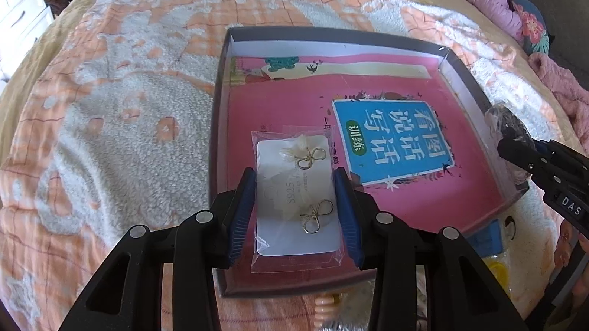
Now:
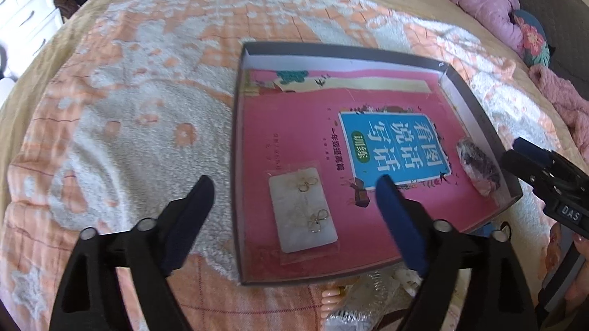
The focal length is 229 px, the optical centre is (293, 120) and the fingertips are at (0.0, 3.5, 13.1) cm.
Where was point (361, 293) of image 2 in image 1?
[356, 301]
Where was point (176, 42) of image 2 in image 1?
[161, 32]
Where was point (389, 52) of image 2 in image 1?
[386, 36]
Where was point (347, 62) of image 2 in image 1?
[340, 46]
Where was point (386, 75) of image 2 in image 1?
[383, 60]
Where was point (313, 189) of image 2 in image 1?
[304, 185]
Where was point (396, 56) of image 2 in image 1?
[393, 40]
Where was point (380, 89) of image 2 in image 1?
[376, 74]
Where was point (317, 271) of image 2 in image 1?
[310, 278]
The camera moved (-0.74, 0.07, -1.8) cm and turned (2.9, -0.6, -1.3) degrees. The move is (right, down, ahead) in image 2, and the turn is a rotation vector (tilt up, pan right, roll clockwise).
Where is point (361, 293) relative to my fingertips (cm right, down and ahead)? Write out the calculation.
Same point in image 1: (356, 301)
Lens distortion: too large to triangulate
Estimated depth ~ 11.8 cm
Right of the camera ~ 4.6 cm
Down from the camera ~ 11.9 cm
From the fingertips = (right, down, depth) - fingertips = (4.6, 11.9, 11.8) - (0.0, 3.5, 13.1) = (4.6, 8.4, -1.3) cm
Between the fingers? no
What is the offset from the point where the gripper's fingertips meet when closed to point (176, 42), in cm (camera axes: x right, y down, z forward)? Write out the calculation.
Same point in image 1: (161, 32)
Lens distortion: too large to triangulate
Estimated depth ~ 28.2 cm
Right of the camera ~ -16.7 cm
Down from the camera ~ -11.0 cm
From the fingertips = (right, down, depth) - fingertips = (-16.7, -11.0, 28.2) - (0.0, 3.5, 13.1) = (-16.7, -14.5, 15.1) cm
Between the fingers? no
